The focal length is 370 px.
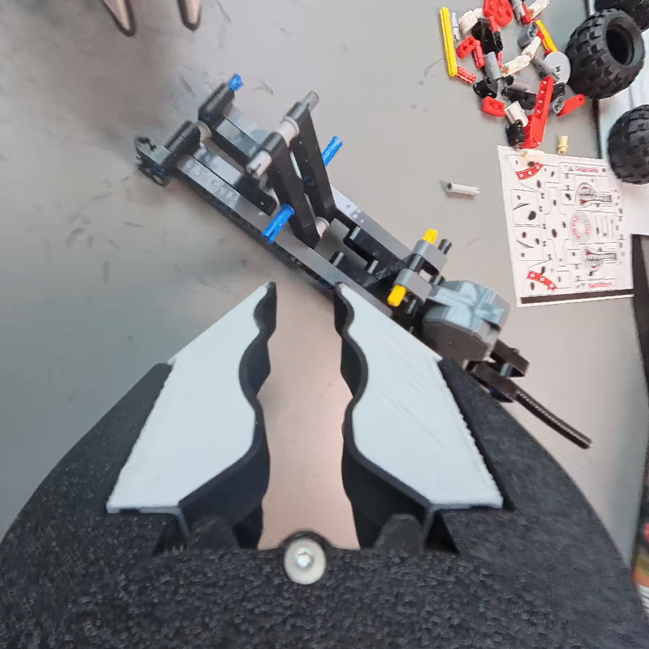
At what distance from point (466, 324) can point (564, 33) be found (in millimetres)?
283

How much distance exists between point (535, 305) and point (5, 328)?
286mm

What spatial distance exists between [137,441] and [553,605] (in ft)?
0.241

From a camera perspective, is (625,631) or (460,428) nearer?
(625,631)

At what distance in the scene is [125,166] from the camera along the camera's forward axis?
14.6cm

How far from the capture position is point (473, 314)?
0.151 meters

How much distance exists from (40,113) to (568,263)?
315 mm

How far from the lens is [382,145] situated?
8.05 inches

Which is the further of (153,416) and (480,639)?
(153,416)

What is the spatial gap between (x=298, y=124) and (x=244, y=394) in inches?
3.71

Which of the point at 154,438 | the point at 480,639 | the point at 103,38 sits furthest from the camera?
the point at 103,38

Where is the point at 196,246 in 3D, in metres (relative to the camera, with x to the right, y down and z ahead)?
(-0.056, -0.034, 0.157)

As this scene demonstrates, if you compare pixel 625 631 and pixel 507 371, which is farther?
pixel 507 371

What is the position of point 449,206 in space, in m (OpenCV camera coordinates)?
(0.074, -0.071, 0.225)

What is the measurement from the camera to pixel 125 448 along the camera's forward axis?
7.0 cm

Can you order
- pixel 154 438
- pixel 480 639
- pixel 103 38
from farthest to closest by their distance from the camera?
1. pixel 103 38
2. pixel 154 438
3. pixel 480 639

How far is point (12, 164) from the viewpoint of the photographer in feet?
0.421

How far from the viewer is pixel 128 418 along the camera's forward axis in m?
0.076

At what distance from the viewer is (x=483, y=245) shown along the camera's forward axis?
236mm

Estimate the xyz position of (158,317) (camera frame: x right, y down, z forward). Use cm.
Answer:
(-6.9, -0.3, 14.9)

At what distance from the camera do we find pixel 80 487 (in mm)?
63

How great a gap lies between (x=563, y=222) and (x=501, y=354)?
0.518ft

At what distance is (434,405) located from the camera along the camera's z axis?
0.084 meters
